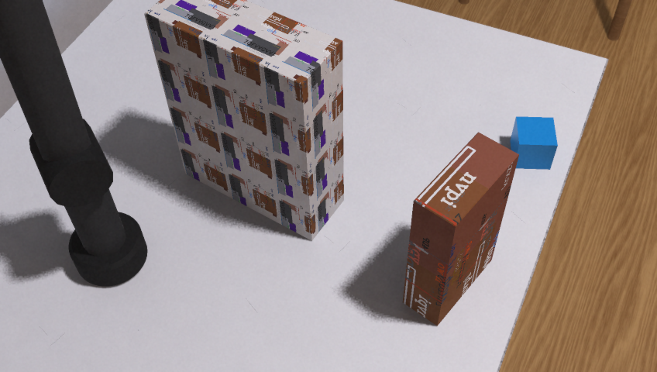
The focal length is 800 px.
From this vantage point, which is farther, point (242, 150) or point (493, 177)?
point (242, 150)

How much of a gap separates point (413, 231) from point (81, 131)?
287mm

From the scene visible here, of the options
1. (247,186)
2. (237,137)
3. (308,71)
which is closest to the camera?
(308,71)

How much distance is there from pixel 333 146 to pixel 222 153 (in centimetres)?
11.7

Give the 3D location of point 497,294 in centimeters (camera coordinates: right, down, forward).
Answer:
(16.4, 10.6, 77.7)

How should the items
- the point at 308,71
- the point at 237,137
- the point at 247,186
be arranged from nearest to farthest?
the point at 308,71 → the point at 237,137 → the point at 247,186

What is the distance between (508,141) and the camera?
0.897m

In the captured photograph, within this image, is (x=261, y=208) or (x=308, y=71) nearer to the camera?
(x=308, y=71)

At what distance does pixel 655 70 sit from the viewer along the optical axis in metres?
1.888

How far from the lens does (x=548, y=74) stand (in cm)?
96.2

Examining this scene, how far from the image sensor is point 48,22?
0.573 m

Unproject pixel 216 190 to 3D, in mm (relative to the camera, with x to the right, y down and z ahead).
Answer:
(-121, 5, 862)

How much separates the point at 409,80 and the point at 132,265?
39.8cm

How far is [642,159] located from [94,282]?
131.6 centimetres

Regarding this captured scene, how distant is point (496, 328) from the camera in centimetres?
75.5

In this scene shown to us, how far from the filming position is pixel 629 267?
5.106 ft

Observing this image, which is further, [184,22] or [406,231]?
[406,231]

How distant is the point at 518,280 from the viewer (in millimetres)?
786

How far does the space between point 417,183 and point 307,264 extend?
0.511ft

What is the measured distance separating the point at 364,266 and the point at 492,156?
196 mm

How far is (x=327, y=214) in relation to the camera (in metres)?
0.824

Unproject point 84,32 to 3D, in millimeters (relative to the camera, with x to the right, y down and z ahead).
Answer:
(-313, -197, 1024)

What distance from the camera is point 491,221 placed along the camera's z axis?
2.342ft
